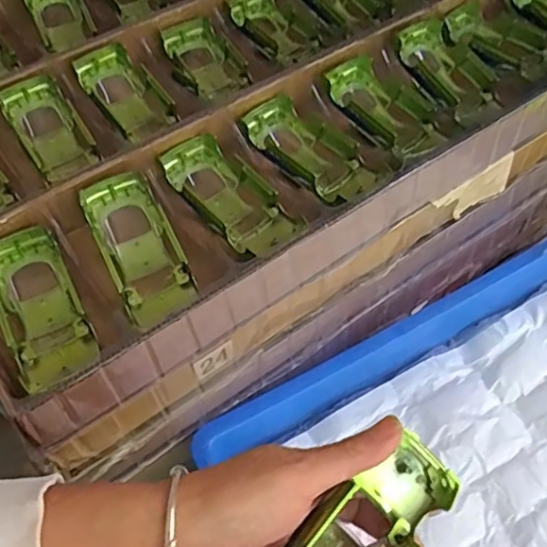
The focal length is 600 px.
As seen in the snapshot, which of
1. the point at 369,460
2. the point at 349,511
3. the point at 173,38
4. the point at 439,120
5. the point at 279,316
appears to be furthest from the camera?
the point at 173,38

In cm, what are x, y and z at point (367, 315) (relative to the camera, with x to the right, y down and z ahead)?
(8.8, 3.9, 55.9)

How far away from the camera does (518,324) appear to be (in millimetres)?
594

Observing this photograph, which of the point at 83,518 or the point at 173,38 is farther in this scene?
the point at 173,38

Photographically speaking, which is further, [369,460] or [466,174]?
[466,174]

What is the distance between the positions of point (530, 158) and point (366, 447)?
15.11 inches

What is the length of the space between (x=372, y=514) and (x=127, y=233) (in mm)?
268

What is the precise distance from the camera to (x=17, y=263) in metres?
0.446

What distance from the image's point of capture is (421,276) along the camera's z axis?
58.0cm

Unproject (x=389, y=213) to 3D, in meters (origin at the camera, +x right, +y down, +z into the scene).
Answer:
(0.090, -0.047, 0.463)

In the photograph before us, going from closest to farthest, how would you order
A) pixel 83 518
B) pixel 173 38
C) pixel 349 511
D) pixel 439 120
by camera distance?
pixel 83 518 → pixel 349 511 → pixel 439 120 → pixel 173 38

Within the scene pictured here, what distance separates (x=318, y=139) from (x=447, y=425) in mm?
275

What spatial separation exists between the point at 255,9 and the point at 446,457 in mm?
480

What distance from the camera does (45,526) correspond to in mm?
258

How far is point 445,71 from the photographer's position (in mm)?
577

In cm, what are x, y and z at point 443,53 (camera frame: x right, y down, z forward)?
(16.3, -21.1, 57.6)

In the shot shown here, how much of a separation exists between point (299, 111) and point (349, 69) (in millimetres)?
62

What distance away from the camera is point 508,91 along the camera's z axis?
55.6cm

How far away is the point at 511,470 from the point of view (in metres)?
0.508

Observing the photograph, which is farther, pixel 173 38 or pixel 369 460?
pixel 173 38

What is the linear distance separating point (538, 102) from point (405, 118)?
0.359 feet

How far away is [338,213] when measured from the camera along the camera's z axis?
0.431 m

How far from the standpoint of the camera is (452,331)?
0.593m
